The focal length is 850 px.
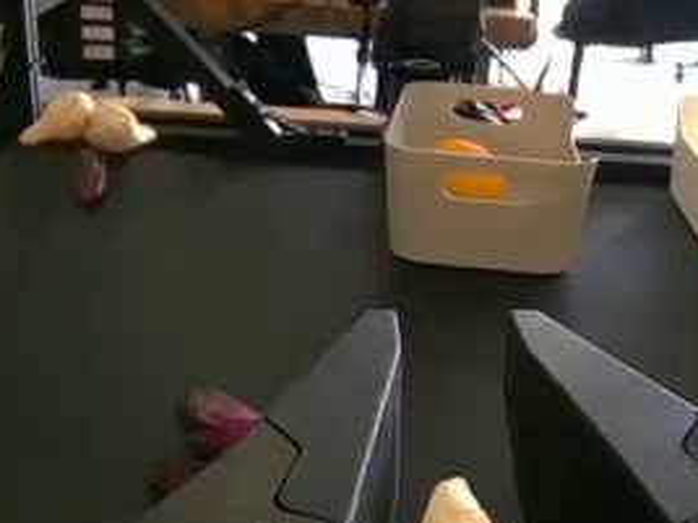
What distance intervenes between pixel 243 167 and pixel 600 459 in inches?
27.28

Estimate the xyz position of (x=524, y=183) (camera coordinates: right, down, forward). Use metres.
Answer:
(0.113, -0.050, 0.536)

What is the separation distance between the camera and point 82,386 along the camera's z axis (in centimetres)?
42.4

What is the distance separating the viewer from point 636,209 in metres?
0.676

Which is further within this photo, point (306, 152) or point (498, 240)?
point (306, 152)

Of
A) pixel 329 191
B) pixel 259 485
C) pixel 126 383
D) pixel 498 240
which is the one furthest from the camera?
pixel 329 191

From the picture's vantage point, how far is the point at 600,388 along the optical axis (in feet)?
0.265

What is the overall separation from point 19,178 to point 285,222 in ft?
0.788

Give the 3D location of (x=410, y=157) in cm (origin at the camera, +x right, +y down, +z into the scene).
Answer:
(4.0, -6.7, 53.6)

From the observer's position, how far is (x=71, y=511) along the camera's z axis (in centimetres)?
34.4

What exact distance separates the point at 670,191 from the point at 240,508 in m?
0.724

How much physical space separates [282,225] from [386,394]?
0.549 meters

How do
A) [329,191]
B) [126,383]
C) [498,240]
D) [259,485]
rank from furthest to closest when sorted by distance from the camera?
[329,191] → [498,240] → [126,383] → [259,485]

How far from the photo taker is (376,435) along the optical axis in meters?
0.075

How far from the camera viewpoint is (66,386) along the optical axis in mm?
424

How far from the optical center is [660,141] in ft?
2.586

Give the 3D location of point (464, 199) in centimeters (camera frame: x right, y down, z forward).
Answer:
(7.6, -4.1, 54.8)

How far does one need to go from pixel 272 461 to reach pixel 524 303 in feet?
1.527

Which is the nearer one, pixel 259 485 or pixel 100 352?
pixel 259 485

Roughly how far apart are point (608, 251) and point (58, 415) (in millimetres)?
385

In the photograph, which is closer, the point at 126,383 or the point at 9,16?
the point at 126,383

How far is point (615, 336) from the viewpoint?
1.585 ft

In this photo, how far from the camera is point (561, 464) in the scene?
8.3 centimetres
